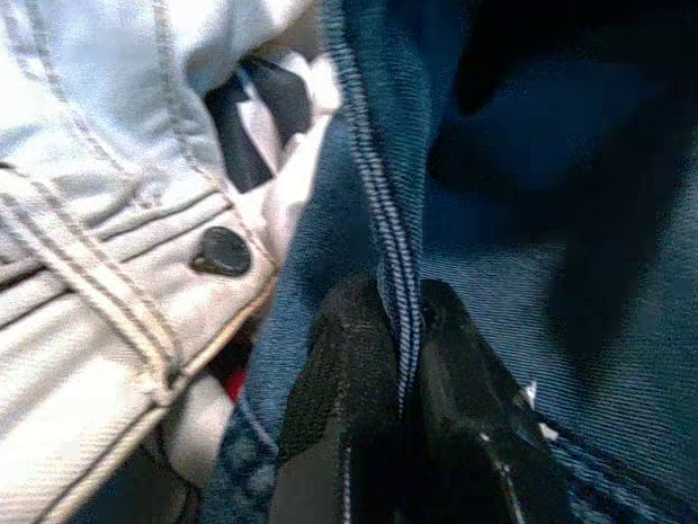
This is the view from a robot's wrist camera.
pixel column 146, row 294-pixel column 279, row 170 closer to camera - pixel column 146, row 294
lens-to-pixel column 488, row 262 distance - 12.0 centimetres
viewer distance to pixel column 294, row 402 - 6.3 centimetres
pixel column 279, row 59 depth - 21.0 centimetres
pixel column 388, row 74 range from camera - 6.4 centimetres
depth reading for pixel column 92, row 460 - 9.4 centimetres
